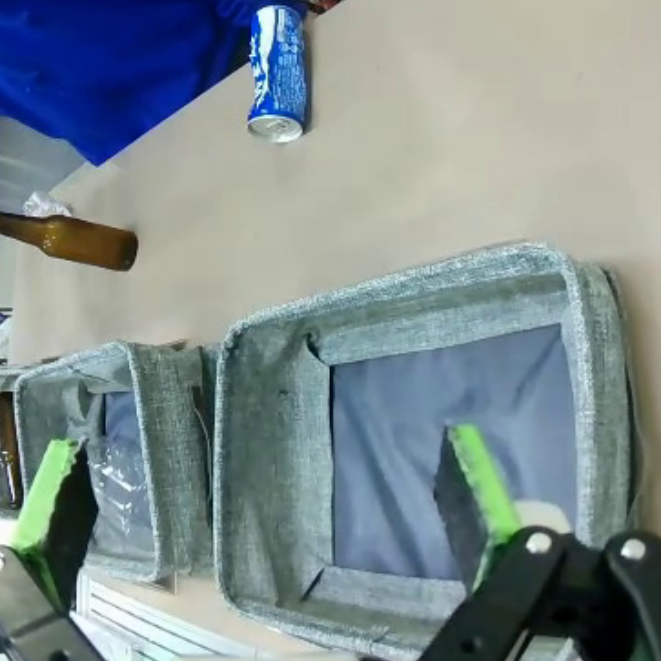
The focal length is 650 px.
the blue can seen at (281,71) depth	0.587 metres
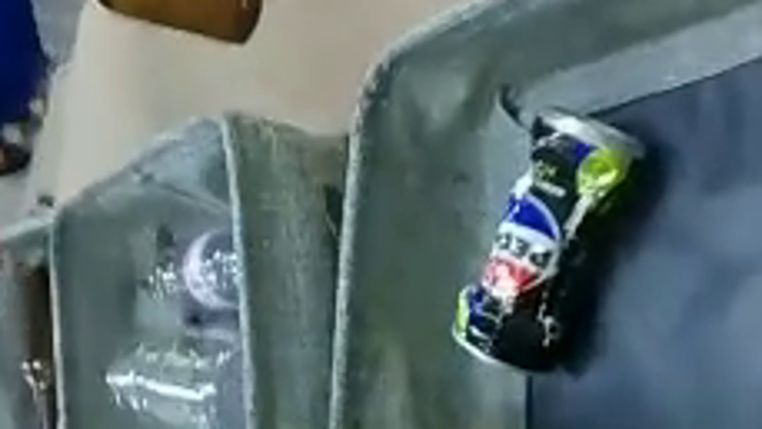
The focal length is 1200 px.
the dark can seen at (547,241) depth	0.503 metres
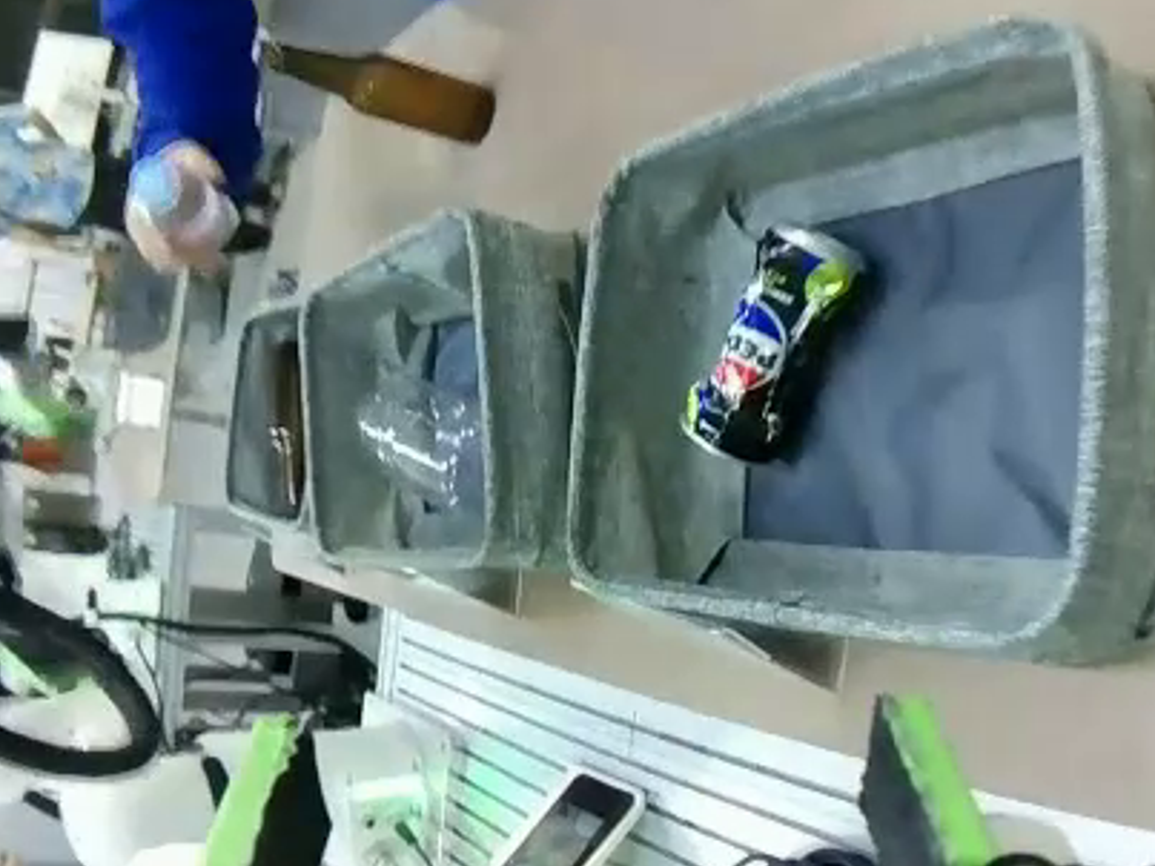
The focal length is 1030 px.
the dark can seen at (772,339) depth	0.469 metres
